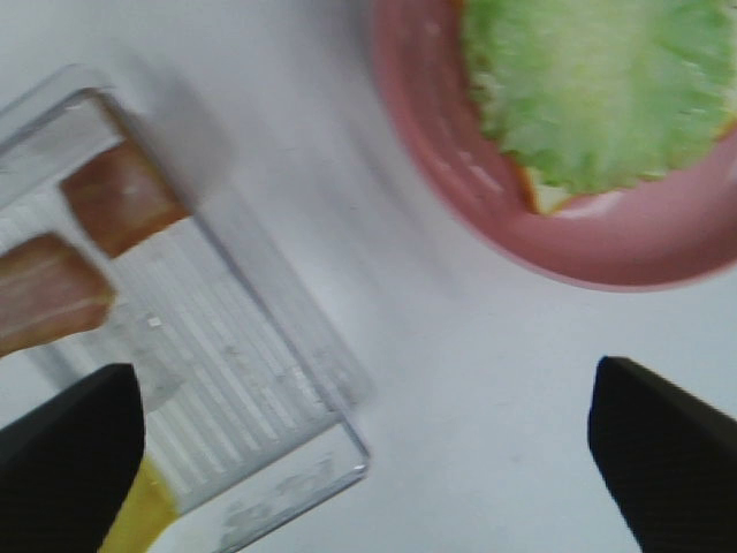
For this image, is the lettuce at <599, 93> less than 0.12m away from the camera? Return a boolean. False
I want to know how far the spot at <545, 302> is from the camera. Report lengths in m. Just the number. 0.28
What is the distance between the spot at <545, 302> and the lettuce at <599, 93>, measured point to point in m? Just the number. 0.10
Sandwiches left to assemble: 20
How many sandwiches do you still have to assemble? I still have 20 sandwiches to assemble.
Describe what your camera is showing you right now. A pink dish holding something leafy and green sits on a pale surface, near a clear tray with brown pieces and something yellow in it, with dark gripper fingers at the lower corners.
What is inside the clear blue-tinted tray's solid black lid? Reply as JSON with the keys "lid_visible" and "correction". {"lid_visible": false, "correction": "The tray has no black lid; it is clear, and brown pieces and something yellow can be seen in it."}
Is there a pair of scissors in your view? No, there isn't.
